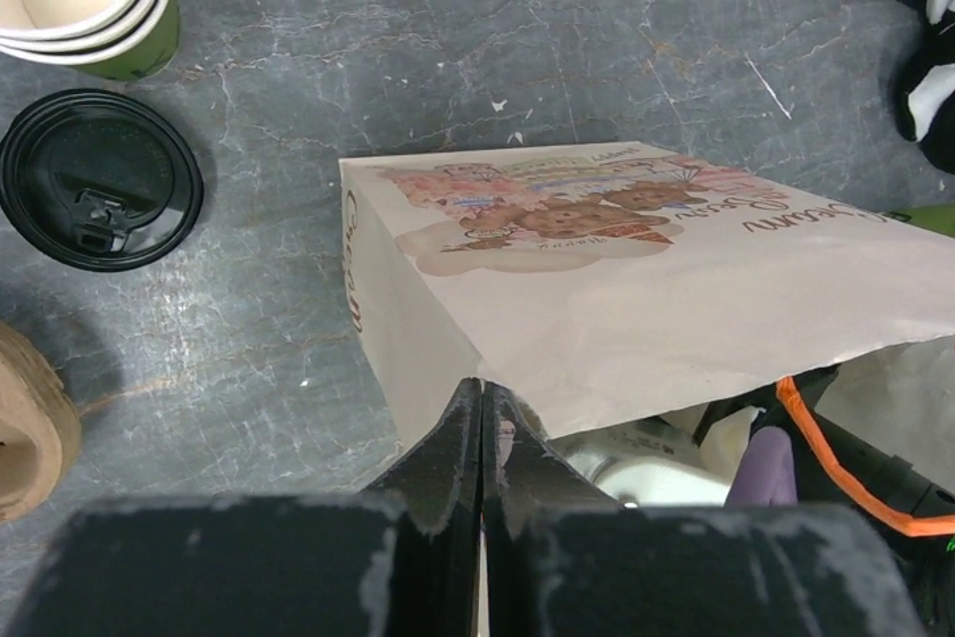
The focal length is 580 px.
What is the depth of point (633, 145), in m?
0.370
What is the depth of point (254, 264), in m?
0.358
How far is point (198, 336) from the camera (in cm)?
35.5
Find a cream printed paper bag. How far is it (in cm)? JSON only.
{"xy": [620, 339], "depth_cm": 14.3}
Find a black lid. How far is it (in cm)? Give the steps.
Pixel: (96, 173)
Opposite edges: (54, 258), (142, 104)
Size in pixels = sqrt((142 - 54)**2 + (258 - 104)**2) = 177 px
Real size ~ 9.4 cm
Distance = focal length * real size / size in pixels = 580 * 9.4 / 177 = 30.8 cm
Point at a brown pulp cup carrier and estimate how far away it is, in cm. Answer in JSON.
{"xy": [25, 418], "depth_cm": 27.1}
